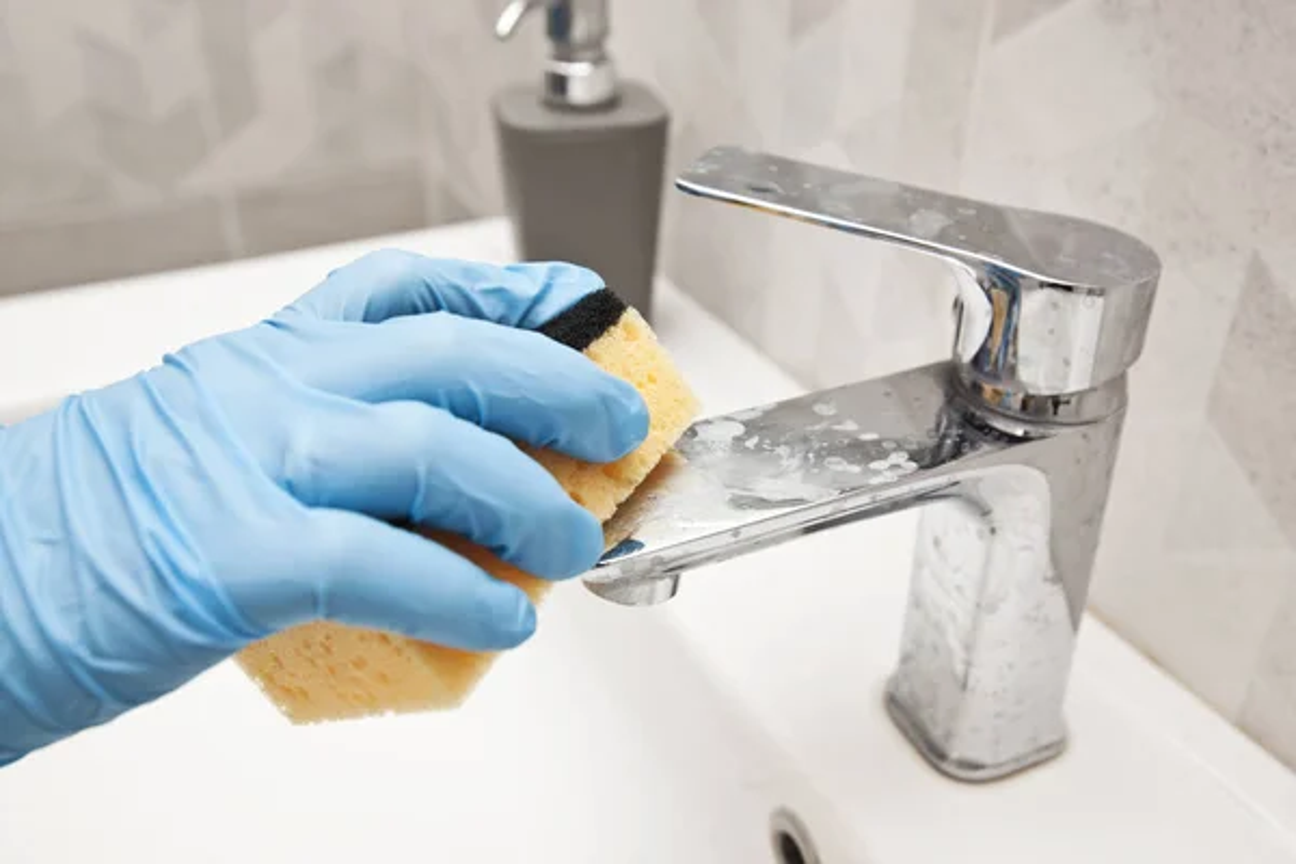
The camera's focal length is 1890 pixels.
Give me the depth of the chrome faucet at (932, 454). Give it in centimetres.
50
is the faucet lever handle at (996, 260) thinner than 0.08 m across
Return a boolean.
true
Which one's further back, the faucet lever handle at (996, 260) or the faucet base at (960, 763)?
faucet base
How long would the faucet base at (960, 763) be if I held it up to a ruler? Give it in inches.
2
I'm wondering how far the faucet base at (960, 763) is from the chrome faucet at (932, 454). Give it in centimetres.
11
